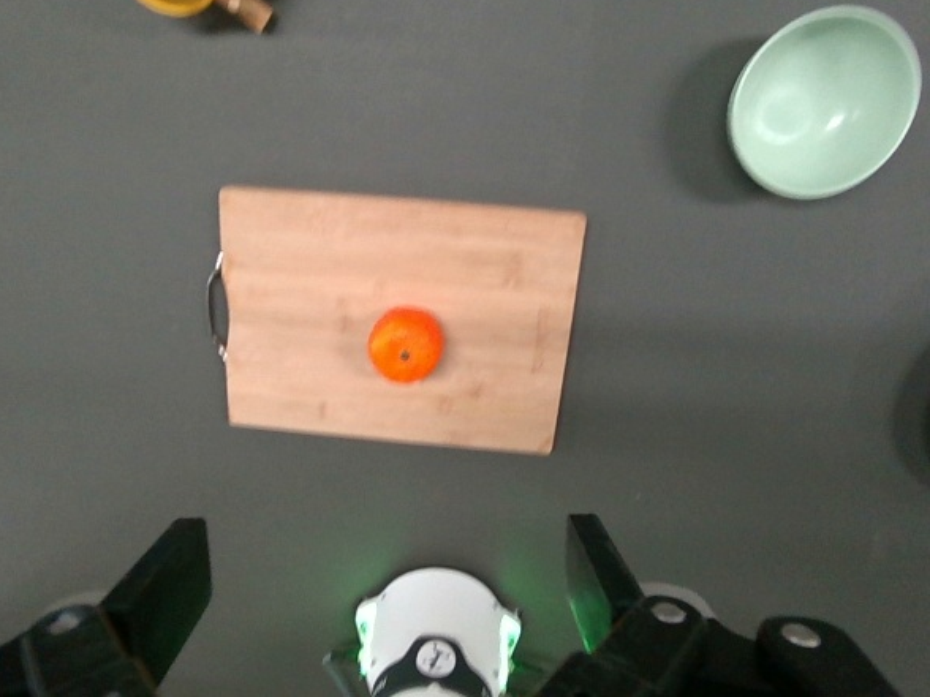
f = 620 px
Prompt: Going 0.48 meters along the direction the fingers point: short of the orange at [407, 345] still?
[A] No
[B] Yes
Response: A

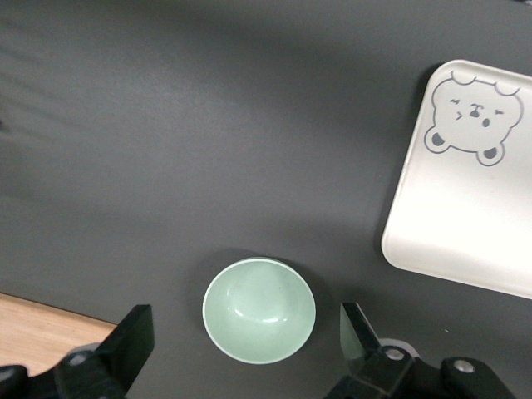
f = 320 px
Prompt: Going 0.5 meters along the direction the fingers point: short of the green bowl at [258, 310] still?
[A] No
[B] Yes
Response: A

